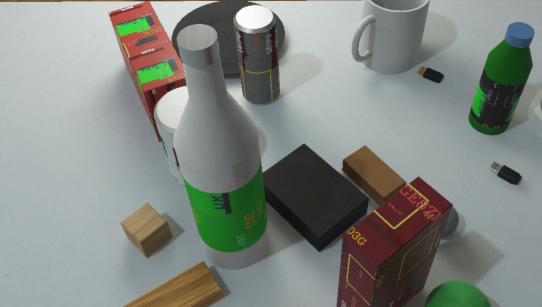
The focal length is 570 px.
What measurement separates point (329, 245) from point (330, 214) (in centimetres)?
3.9

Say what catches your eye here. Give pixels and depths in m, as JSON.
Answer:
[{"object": "can", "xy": [257, 54], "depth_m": 0.716}, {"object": "box", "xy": [372, 175], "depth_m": 0.680}, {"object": "mug", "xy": [391, 29], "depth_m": 0.754}, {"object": "plug", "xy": [431, 74], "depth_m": 0.802}]

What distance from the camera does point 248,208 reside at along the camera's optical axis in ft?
1.83

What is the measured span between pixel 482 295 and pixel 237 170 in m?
0.27

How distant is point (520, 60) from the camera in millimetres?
645

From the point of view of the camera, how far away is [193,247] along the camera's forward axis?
66.1cm

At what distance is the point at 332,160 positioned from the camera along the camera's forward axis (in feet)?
2.39

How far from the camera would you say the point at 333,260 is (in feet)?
2.10

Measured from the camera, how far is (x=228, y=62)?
33.18 inches

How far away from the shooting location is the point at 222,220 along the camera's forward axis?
559 millimetres

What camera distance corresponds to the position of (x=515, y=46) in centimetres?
63.6

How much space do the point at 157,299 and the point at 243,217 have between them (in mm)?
131

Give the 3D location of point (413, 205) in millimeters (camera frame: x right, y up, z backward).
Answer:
(122, -45, -486)

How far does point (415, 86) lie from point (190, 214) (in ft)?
1.19

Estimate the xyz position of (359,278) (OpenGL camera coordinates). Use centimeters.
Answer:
(7.6, -10.8, -49.4)
